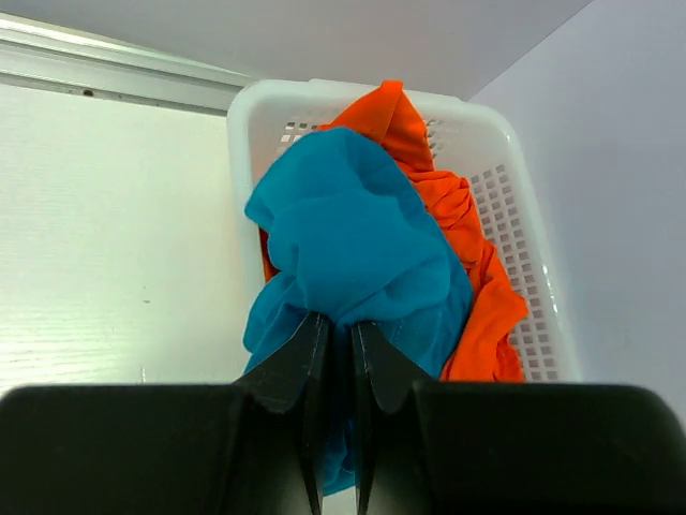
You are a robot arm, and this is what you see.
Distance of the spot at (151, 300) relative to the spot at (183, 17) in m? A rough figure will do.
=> ~0.23 meters
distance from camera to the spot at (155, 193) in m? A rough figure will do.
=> ~0.34 meters
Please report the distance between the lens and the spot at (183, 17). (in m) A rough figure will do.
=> ~0.33 meters
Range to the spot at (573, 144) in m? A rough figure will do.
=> ~0.36 meters
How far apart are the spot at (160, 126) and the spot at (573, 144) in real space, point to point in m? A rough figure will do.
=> ~0.36 meters
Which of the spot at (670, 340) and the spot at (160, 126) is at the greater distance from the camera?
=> the spot at (160, 126)
